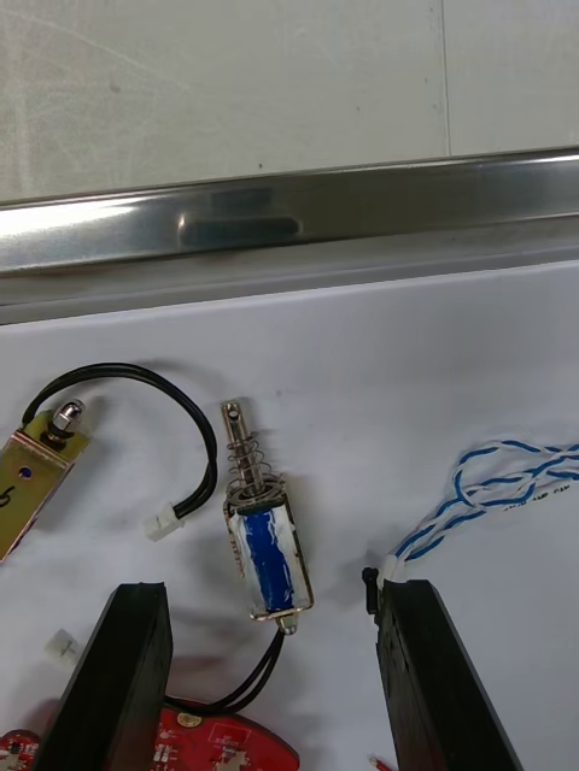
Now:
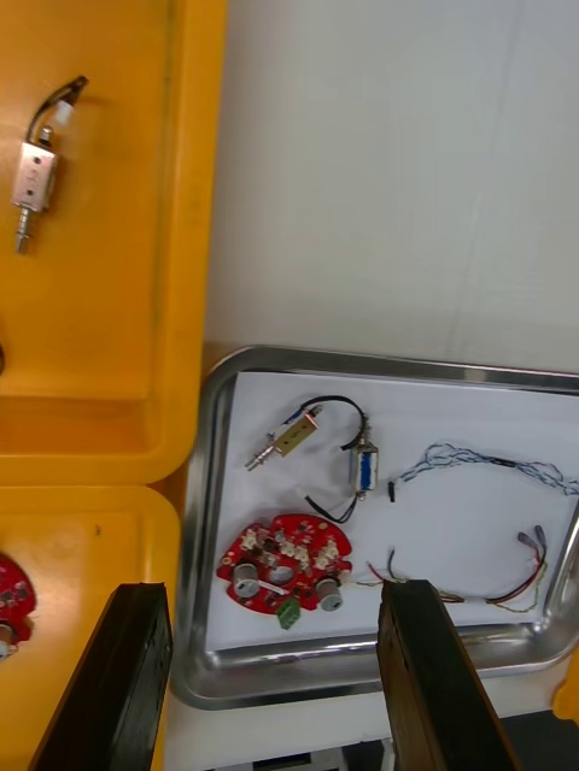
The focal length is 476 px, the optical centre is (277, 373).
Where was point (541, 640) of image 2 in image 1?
out of view
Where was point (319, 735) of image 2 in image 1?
out of view
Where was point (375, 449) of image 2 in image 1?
[281, 496]
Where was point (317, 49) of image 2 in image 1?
out of view
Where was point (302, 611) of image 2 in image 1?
out of view
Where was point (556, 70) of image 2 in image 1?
out of view
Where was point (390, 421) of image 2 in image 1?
[320, 408]
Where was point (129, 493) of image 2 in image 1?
out of view
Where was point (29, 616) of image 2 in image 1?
out of view
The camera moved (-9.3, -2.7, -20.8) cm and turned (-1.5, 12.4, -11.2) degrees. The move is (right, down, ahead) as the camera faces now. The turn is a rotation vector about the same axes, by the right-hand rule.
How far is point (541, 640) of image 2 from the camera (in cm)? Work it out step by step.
In image 1: out of view, so can't triangulate
Depth by eye ≈ 40.6 cm
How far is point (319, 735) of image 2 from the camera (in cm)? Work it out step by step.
In image 1: out of view, so can't triangulate
Depth by eye ≈ 40.0 cm
